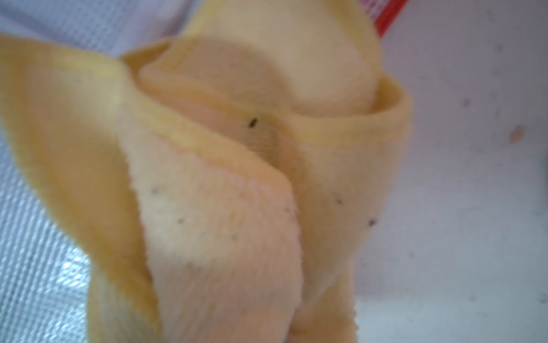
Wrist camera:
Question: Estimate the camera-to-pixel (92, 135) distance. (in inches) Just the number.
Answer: 2.4

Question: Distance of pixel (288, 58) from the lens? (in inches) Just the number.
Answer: 2.8

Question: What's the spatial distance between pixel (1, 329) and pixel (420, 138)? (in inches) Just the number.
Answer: 8.3

